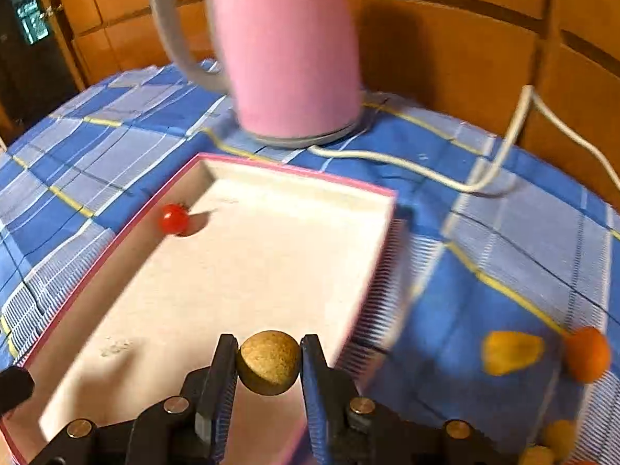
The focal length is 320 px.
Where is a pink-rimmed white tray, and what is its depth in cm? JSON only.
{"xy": [275, 269], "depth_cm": 23.0}
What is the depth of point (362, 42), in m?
0.355
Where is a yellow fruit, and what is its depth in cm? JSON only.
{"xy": [513, 352], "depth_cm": 14.3}
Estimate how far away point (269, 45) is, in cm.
23.9
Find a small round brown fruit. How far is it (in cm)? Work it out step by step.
Location: (268, 362)
Edge pixels: (269, 330), (269, 396)
Size in pixels = 396 - 330 = 66 px
Physical size ≈ 2.4 cm
Depth = focal length · physical size / size in pixels = 320 · 2.4 / 66 = 11.6 cm
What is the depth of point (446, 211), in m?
0.237
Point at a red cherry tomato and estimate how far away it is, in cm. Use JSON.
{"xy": [174, 220], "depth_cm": 25.5}
